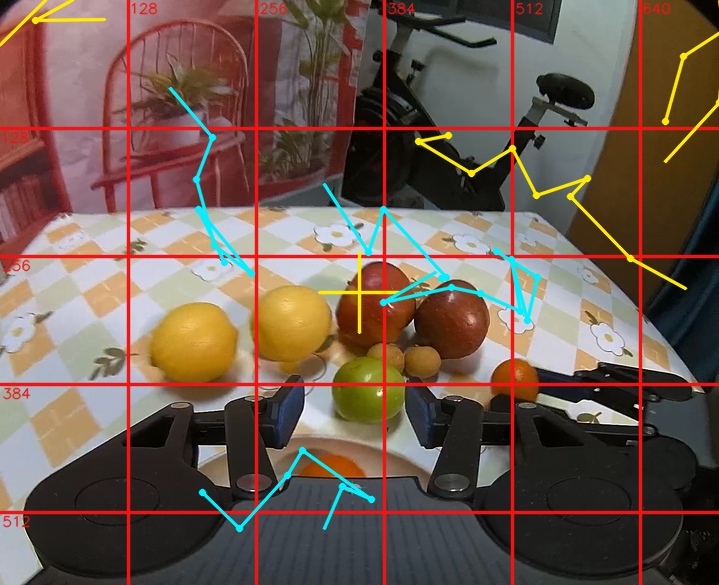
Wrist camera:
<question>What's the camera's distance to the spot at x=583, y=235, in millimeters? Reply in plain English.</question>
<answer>The camera is 708 mm from the spot at x=583, y=235.</answer>
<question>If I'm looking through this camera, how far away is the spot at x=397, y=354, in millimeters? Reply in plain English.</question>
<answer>Roughly 245 mm.</answer>
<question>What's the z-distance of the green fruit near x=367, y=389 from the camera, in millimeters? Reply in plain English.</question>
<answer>Around 201 mm.</answer>
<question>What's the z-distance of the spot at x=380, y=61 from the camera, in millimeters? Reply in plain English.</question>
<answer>It's roughly 1062 mm from the lens.</answer>
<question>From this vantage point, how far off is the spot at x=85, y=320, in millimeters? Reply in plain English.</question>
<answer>I'd estimate 246 mm.</answer>
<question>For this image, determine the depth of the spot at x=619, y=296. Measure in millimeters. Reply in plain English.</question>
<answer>Estimated at 392 mm.</answer>
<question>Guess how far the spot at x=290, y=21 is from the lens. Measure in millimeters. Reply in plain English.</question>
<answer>Its depth is about 697 mm.</answer>
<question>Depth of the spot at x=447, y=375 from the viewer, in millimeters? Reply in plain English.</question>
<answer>I'd estimate 262 mm.</answer>
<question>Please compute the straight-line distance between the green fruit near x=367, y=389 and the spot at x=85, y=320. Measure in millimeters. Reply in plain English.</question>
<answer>Close to 270 mm.</answer>
